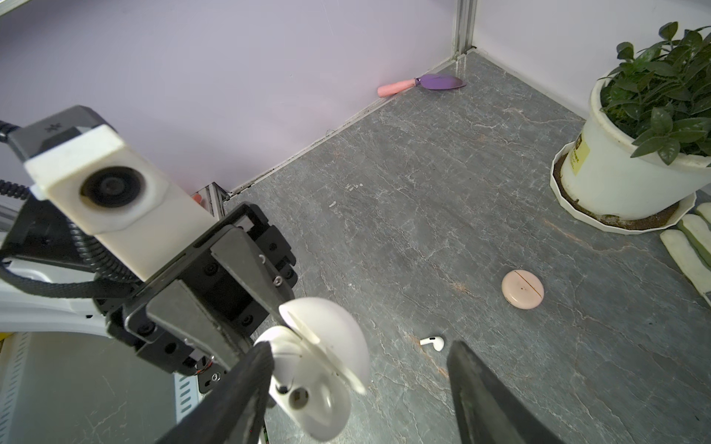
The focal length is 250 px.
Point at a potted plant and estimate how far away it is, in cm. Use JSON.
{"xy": [608, 179], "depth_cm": 32.1}
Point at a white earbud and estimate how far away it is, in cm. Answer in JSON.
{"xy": [438, 343], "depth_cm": 34.3}
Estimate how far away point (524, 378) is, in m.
0.312
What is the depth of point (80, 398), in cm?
44.5
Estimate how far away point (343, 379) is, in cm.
10.4
